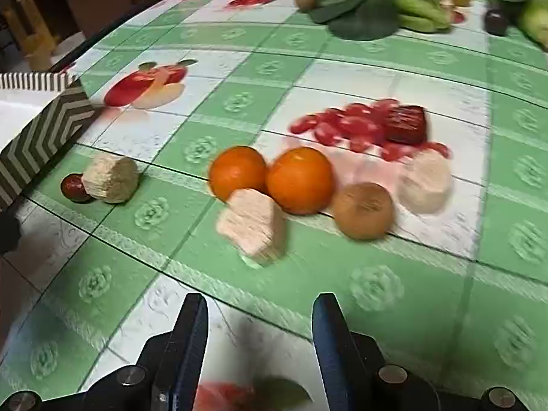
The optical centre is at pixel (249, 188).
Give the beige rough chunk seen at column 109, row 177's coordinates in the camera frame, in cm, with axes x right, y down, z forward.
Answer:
(-8.1, -2.0, 19.6)
